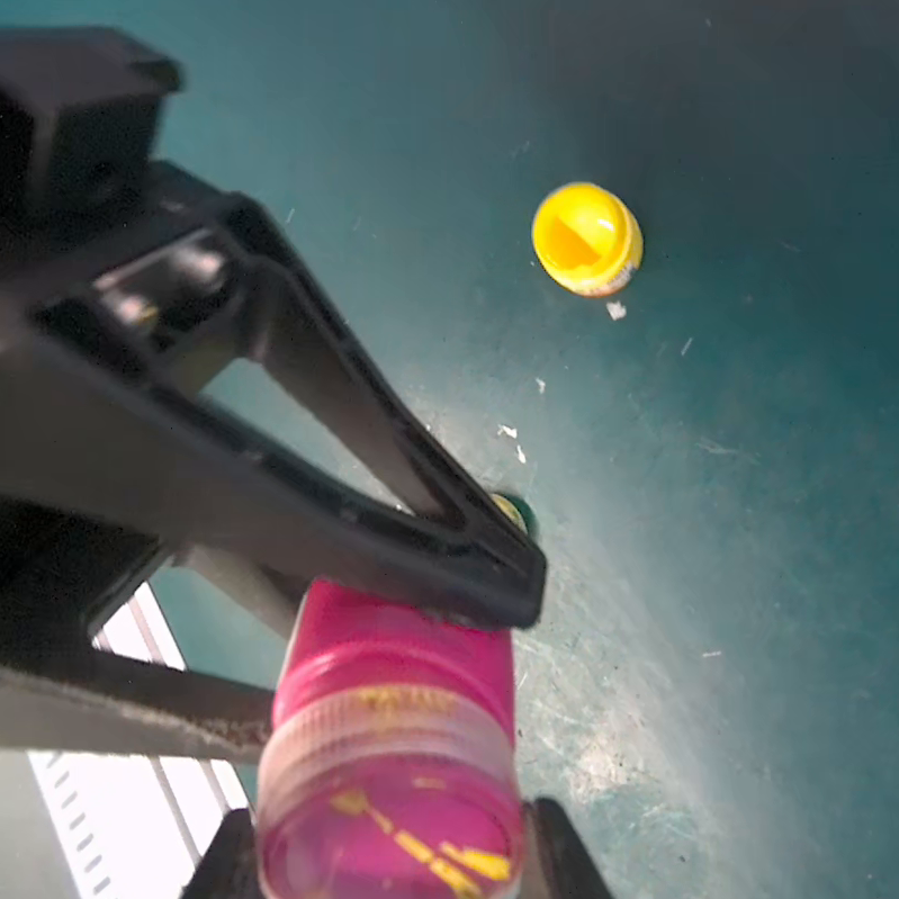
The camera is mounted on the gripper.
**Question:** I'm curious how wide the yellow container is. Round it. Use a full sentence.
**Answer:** The breadth of the yellow container is about 0.04 meters.

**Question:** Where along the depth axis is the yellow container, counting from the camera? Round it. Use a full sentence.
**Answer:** The range from the camera to the yellow container is 0.26 meters.

